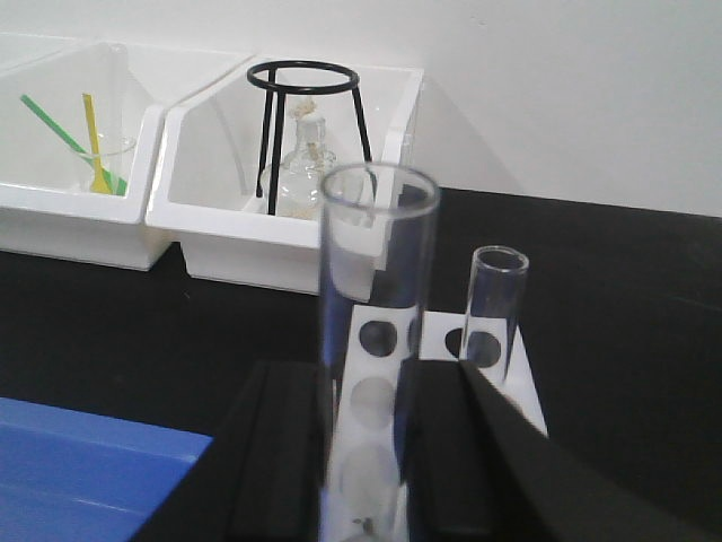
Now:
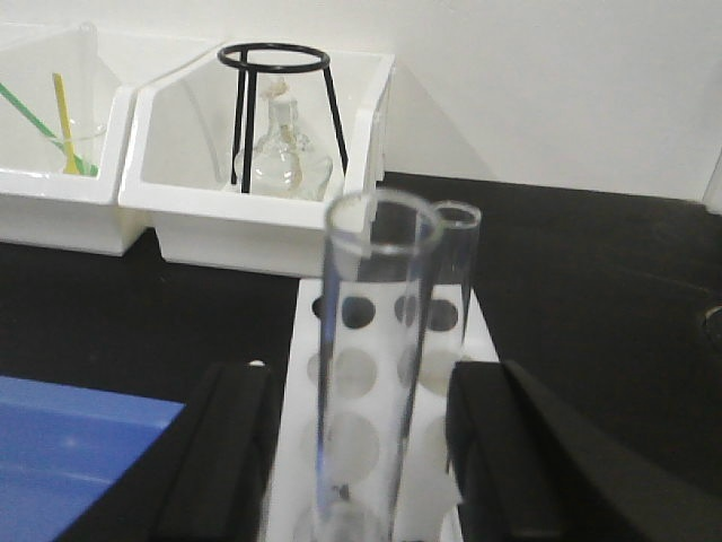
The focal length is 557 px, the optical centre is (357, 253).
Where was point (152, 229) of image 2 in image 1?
[178, 244]
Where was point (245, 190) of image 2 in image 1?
[271, 209]
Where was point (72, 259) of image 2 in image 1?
[100, 275]
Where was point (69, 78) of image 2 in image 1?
[98, 94]
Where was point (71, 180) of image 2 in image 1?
[99, 198]
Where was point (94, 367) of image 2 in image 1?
[120, 390]
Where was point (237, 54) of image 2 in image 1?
[265, 73]
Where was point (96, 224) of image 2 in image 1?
[124, 241]
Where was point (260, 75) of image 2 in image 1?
[288, 96]
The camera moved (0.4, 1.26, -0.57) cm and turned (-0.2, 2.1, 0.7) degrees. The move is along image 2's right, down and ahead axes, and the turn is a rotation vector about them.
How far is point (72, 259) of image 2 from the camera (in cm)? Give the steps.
Same point in image 1: (100, 275)
Lens distortion: small
With the camera's turn undone = (100, 275) rotated by (0.2, -2.1, -0.7) degrees = (75, 277)
Shift in y = 277 - 259 = 18 px
Pixels from centre = 277 - 253 = 24 px
Depth = (focal length * move down - pixels from centre * move ahead) / shift = (557 * 1.26 - 24 * (-0.57)) / 18 = (701.82 - (-13.68)) / 18 = 715.5 / 18 = 39.8 cm
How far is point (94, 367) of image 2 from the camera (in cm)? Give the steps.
Same point in image 1: (120, 390)
Lens distortion: small
With the camera's turn undone = (120, 390) rotated by (0.2, -2.1, -0.7) degrees = (97, 393)
Shift in y = 393 - 367 = 26 px
Pixels from centre = 393 - 253 = 140 px
Depth = (focal length * move down - pixels from centre * move ahead) / shift = (557 * 1.26 - 140 * (-0.57)) / 26 = (701.82 - (-79.8)) / 26 = 781.62 / 26 = 30.1 cm
